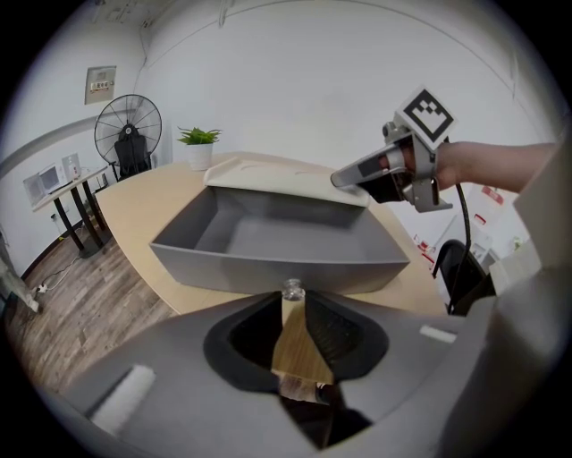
- If I'm looking through this camera, how far away is the spot at pixel [353, 302]? Answer in a sentence.
- From the viewpoint of this photo, the spot at pixel [353, 302] is 6.5 cm away.
- Please identify which of the spot at pixel [190, 230] and the spot at pixel [277, 149] is nearest the camera. Answer in a sentence.
- In this photo, of the spot at pixel [190, 230] and the spot at pixel [277, 149], the one closer to the camera is the spot at pixel [190, 230].
- Is the separation between the spot at pixel [345, 182] and the camera under 10 cm? (Y/N)
- N
- The spot at pixel [365, 310] or the spot at pixel [226, 156]: which one is farther away from the camera? Answer in a sentence.
- Of the spot at pixel [365, 310] and the spot at pixel [226, 156], the more distant from the viewpoint is the spot at pixel [226, 156].
- Along the viewing direction, how far away is the spot at pixel [399, 301]? Answer in a sentence.
- From the viewpoint of this photo, the spot at pixel [399, 301] is 13.9 cm away.
- Quick check: how far is the spot at pixel [353, 302] from the spot at pixel [399, 301]? Answer in a sentence.
- Going straight from the spot at pixel [353, 302] to the spot at pixel [399, 301] covers 14.9 cm.
